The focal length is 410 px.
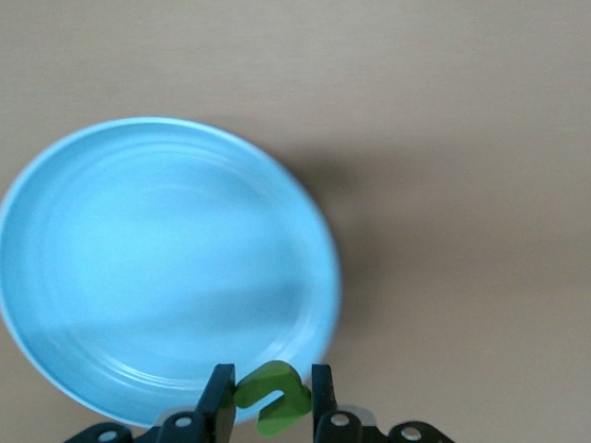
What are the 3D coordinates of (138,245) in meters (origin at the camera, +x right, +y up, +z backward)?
(-0.096, -0.015, -0.251)

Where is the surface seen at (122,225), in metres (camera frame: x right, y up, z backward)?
(-0.104, -0.003, -0.247)

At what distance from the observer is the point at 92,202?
0.797 feet

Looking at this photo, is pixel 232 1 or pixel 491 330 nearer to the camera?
pixel 232 1

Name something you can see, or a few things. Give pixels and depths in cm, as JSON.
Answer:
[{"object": "blue plate", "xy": [145, 259], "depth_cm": 25.3}]

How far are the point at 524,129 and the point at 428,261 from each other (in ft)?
0.315

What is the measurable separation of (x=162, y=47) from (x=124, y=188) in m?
0.082

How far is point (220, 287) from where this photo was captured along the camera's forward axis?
0.258 metres

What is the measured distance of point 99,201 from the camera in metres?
0.243

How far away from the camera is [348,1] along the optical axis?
8.69 inches

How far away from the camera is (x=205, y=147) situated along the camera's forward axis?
228 mm

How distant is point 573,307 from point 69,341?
331 millimetres

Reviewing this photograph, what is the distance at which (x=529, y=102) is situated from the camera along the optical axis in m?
0.236

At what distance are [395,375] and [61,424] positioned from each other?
242 millimetres

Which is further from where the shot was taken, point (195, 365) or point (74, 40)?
point (195, 365)

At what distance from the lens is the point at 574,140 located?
24.2 centimetres

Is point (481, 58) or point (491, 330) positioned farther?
point (491, 330)

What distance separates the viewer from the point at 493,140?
241mm
